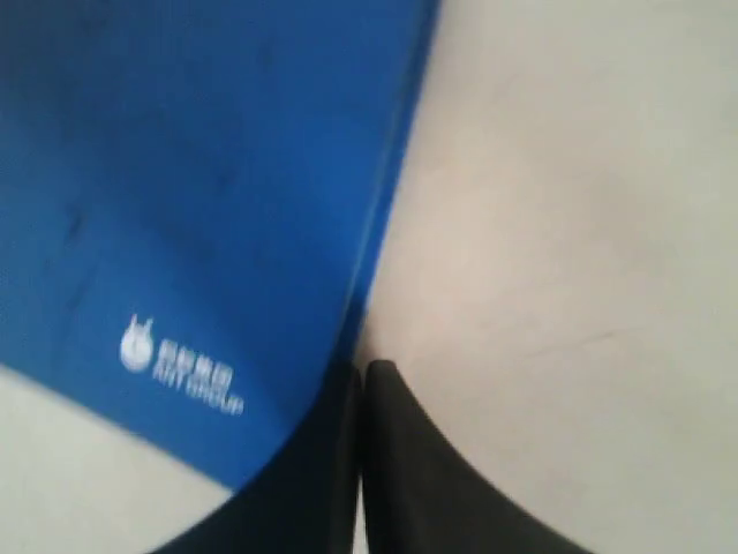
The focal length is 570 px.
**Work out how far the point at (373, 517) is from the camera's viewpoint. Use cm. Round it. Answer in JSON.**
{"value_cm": 9}

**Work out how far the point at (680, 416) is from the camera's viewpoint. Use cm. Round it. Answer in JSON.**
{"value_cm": 11}

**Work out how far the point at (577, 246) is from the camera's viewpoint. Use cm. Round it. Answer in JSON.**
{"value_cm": 11}

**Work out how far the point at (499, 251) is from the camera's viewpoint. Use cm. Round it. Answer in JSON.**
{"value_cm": 12}

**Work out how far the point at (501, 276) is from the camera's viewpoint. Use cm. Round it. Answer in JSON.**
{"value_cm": 12}

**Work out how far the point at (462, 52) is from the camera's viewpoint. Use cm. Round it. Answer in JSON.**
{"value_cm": 12}

